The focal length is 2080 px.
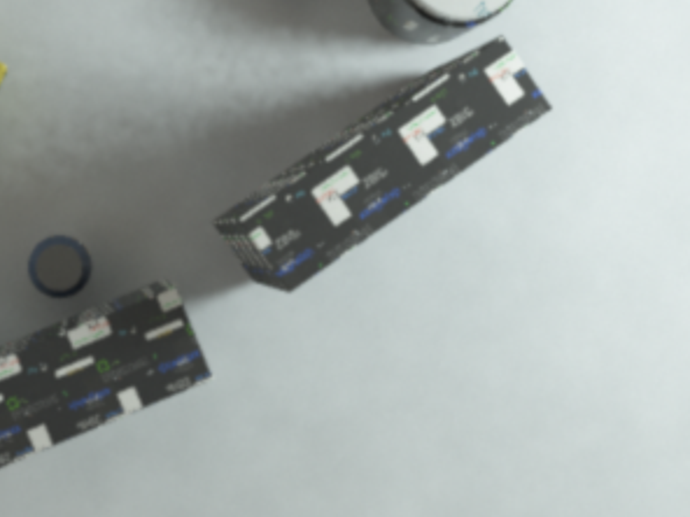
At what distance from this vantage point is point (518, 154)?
148.0cm

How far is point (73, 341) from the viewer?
4.042 feet

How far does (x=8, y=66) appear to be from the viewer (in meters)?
1.436

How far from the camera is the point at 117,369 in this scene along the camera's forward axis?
4.052 ft

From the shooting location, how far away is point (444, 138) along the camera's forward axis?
1.197 metres

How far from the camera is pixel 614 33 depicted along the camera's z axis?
4.880ft

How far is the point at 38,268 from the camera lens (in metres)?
1.355
